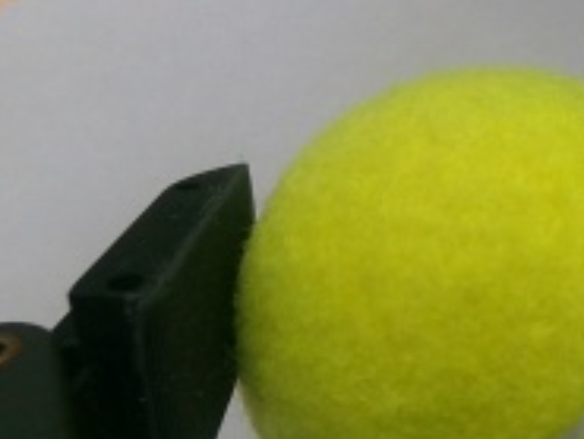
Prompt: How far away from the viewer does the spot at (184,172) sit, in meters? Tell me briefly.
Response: Measured from the camera, the spot at (184,172) is 0.296 m away.

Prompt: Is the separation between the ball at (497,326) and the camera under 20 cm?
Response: yes

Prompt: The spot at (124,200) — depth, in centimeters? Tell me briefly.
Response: The spot at (124,200) appears at a camera distance of 29.2 cm.

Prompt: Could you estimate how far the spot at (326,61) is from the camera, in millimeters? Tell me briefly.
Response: The estimated depth of the spot at (326,61) from the camera is 321 mm.

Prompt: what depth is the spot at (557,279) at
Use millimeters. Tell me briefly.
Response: From the lens, the spot at (557,279) is about 73 mm away.

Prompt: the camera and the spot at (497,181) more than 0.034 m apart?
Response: yes

